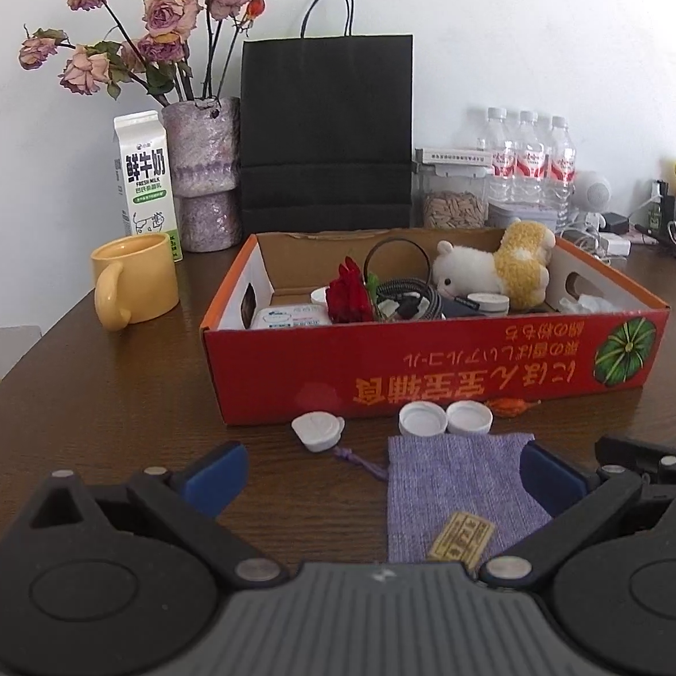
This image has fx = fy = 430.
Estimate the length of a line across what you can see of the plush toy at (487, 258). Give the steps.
Physical size ≈ 11.1 cm
Edge pixels: (438, 250), (546, 269)
Size in the image = √((546 - 438)² + (269 - 250)²) = 110 px
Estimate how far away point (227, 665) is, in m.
0.038
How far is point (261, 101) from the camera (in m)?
0.530
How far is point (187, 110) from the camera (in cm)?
50.1
